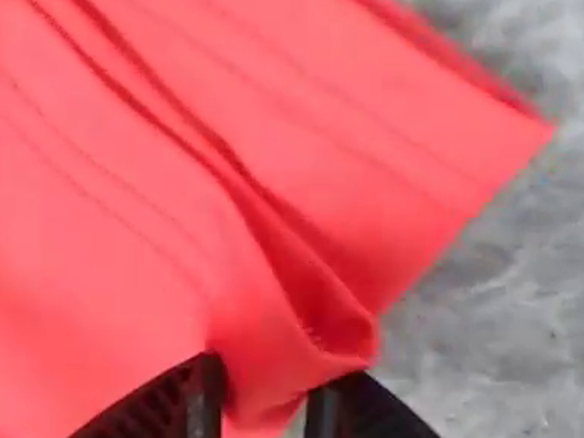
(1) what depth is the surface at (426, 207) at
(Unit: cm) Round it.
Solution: 12 centimeters
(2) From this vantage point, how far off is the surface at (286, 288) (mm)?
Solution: 124 millimeters
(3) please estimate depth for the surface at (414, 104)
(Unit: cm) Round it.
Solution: 11 centimeters
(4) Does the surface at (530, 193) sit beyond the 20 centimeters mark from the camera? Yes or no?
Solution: no
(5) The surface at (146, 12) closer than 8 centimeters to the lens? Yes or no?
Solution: no
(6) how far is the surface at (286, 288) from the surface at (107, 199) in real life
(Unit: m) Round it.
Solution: 0.04 meters
